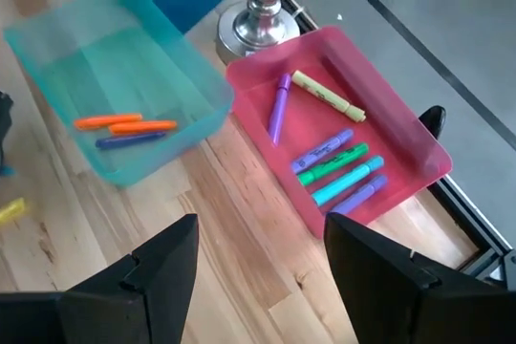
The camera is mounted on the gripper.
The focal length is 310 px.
Input: Would the NumPy slice img[:, :img.shape[1] // 2] include the yellow plastic marker at (14, 209)?
Output: yes
Input: In the camera image, does the yellow plastic marker at (14, 209) fail to be on the gripper's left?
Output: no
